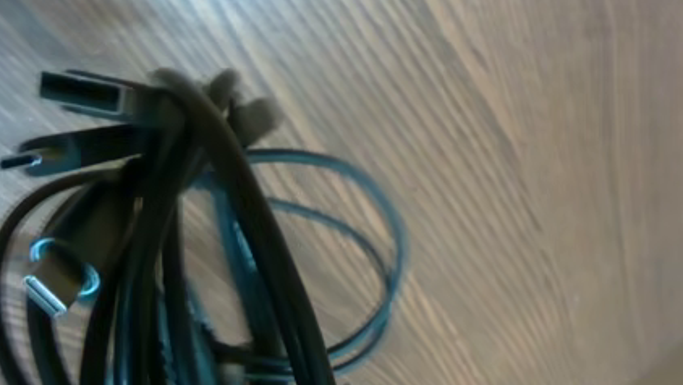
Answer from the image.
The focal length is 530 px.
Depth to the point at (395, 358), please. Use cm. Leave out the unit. 48.2
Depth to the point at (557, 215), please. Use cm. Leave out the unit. 48.4
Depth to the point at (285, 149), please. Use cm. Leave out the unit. 31.9
